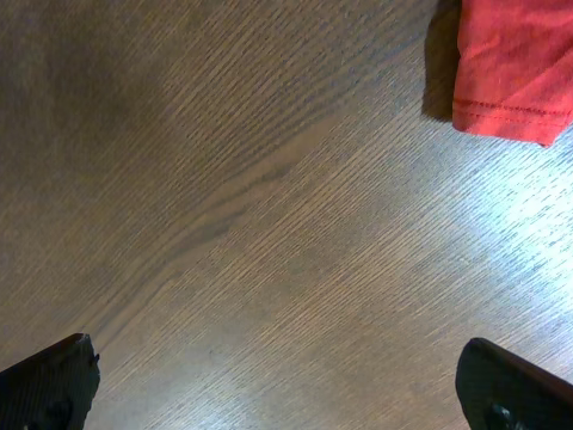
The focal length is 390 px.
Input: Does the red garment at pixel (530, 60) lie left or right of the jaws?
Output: Right.
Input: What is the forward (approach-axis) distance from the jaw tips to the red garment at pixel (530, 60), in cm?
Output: 12.1 centimetres.
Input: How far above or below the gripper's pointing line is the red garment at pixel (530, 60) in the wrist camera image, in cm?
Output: 6.2 centimetres up.
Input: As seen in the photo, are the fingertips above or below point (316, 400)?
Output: Above.
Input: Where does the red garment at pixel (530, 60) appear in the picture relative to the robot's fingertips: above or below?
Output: Above.
